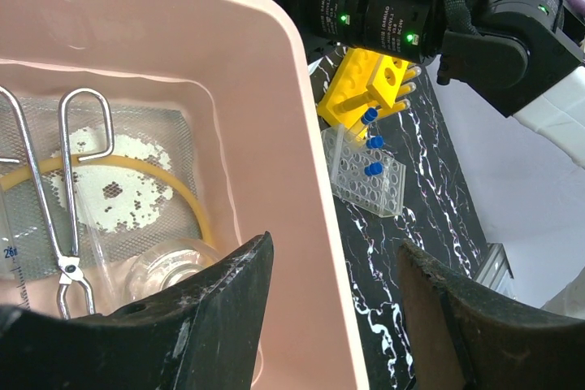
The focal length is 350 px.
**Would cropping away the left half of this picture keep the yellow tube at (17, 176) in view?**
no

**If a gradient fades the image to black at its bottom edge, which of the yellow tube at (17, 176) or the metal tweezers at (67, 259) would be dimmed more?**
the metal tweezers

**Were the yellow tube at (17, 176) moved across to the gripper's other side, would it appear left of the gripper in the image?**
no

